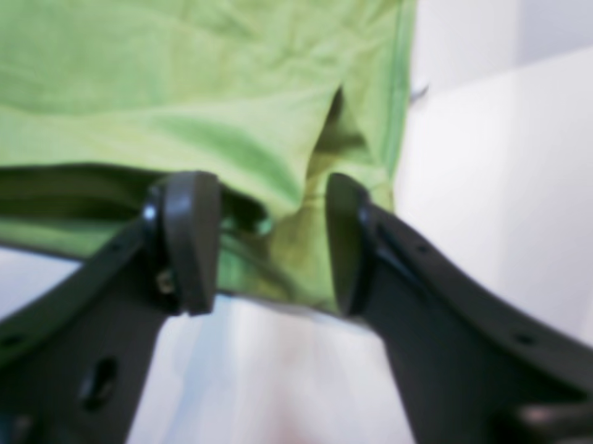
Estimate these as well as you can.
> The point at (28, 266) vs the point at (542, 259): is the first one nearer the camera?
yes
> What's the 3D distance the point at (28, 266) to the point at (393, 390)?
My estimate is 18.2 cm.
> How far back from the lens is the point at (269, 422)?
Estimated at 15.8 cm.
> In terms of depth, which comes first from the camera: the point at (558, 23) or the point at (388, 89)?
The point at (388, 89) is closest.
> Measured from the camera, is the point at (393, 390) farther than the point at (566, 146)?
no
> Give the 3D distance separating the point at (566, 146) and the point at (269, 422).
Approximately 25.0 cm.
